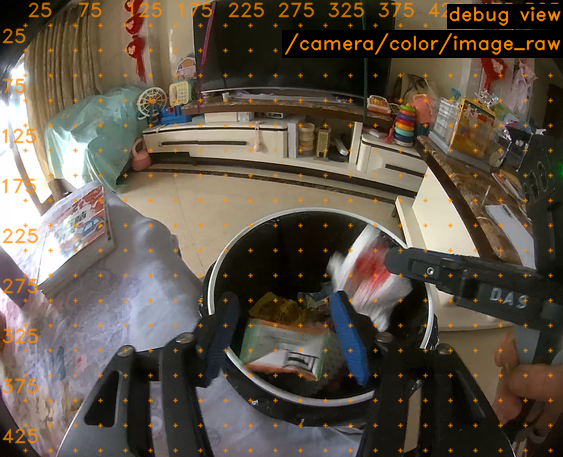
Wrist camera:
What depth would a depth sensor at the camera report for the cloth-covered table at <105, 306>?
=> Somewhere near 173mm.
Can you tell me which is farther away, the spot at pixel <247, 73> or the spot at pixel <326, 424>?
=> It would be the spot at pixel <247, 73>.
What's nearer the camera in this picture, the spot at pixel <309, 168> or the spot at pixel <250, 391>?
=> The spot at pixel <250, 391> is closest.
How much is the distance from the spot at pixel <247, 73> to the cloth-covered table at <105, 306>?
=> Just about 1370mm.
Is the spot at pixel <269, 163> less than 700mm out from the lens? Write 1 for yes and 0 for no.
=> 0
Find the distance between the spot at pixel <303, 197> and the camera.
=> 1100mm from the camera.
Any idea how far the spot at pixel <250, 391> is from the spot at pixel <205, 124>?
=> Estimated: 1400mm.
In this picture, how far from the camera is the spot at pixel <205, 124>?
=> 1151mm or so.
